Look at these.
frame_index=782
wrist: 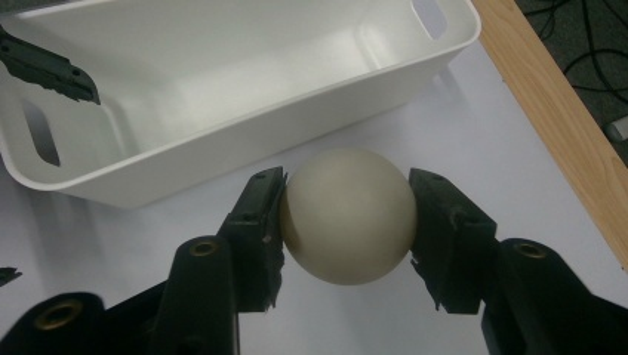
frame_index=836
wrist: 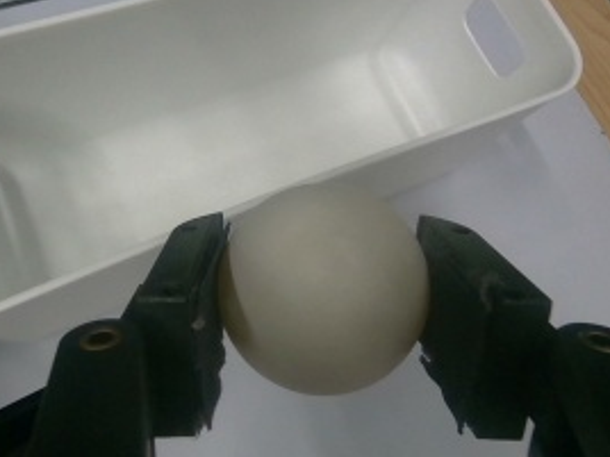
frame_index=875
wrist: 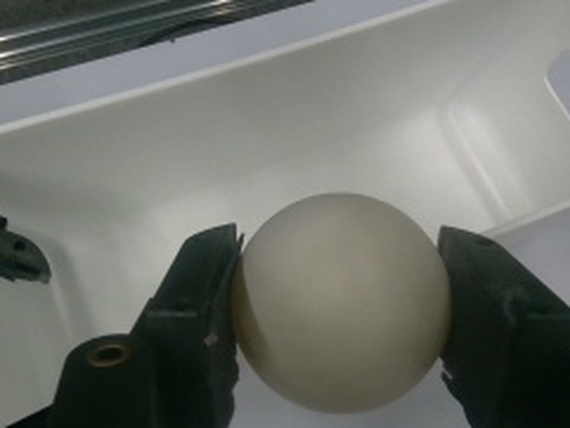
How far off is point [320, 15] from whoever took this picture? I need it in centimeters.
32.6 cm
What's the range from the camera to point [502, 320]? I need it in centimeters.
7.2 cm
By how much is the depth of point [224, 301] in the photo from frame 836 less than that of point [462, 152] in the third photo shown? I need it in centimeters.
20.1 cm
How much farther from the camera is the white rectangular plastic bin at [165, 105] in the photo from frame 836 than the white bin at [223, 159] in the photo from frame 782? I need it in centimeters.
4.7 cm
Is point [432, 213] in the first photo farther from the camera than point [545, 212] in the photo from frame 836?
no
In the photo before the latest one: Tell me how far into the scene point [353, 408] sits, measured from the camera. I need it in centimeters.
24.9 cm
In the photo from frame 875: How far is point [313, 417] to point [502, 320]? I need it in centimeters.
17.8 cm
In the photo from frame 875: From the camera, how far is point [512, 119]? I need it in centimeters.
27.3 cm
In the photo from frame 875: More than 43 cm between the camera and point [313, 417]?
no
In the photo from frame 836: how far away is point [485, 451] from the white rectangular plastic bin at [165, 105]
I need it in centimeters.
24.3 cm
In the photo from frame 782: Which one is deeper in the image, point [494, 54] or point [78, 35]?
point [494, 54]
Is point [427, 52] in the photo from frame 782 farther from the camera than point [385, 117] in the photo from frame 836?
no
